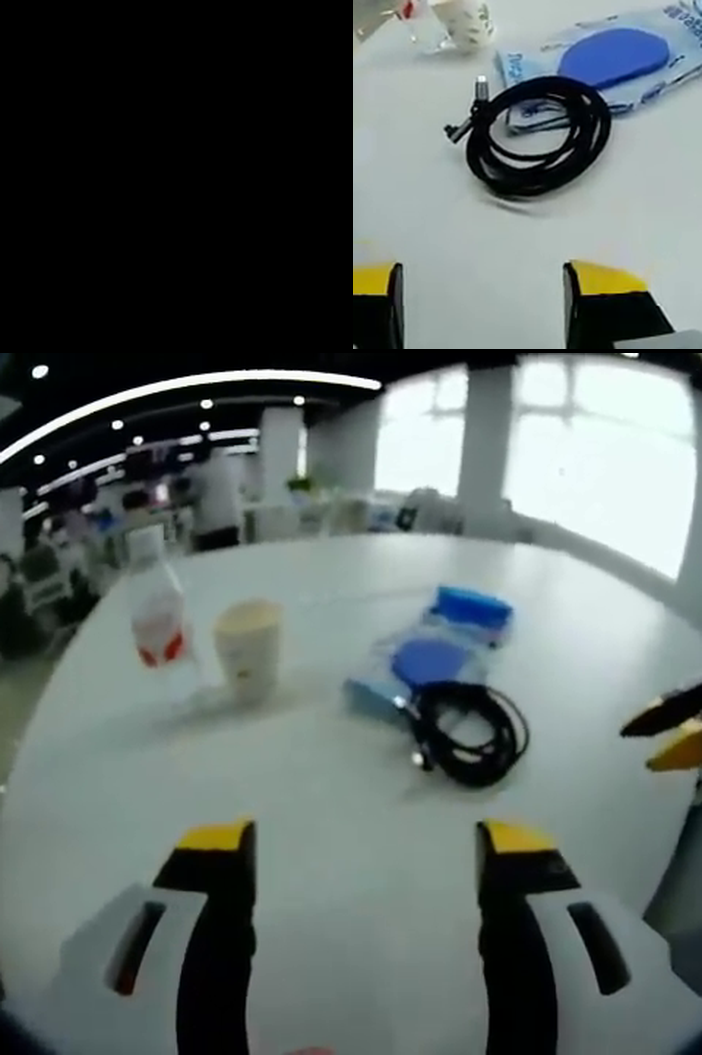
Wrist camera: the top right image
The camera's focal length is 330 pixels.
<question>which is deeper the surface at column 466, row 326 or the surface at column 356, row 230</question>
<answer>the surface at column 356, row 230</answer>
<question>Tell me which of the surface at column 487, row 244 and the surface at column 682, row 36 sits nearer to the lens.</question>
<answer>the surface at column 487, row 244</answer>
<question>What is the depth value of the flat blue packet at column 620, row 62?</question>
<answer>270 millimetres</answer>
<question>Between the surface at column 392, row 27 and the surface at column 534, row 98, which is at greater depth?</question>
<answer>the surface at column 392, row 27</answer>
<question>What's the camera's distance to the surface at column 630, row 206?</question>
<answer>202 millimetres</answer>
